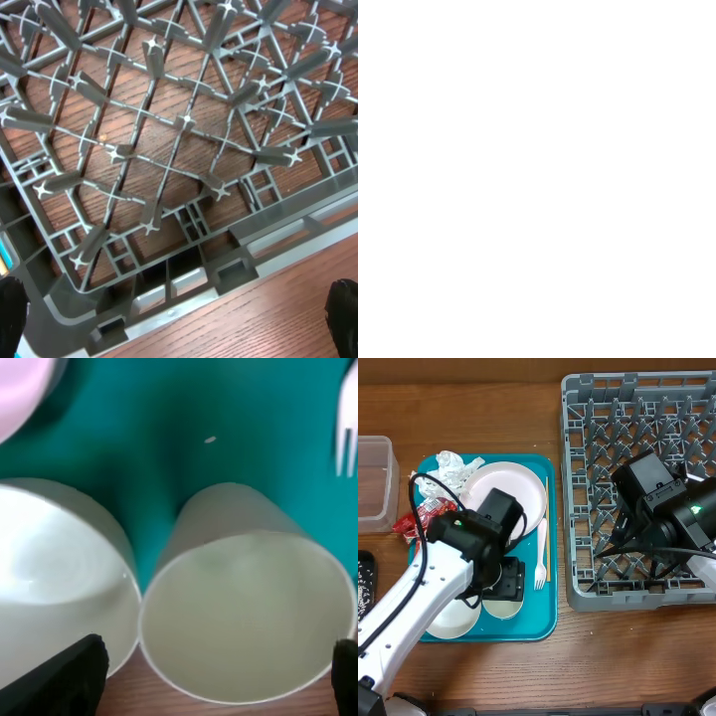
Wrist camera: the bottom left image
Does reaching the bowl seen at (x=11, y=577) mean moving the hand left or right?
My answer: left.
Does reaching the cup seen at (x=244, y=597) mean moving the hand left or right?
My answer: right.
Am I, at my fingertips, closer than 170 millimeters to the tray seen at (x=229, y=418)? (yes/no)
yes
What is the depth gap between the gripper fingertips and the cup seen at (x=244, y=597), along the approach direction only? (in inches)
2.7 inches or so.
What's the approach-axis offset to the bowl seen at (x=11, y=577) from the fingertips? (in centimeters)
Approx. 8.7 centimeters.
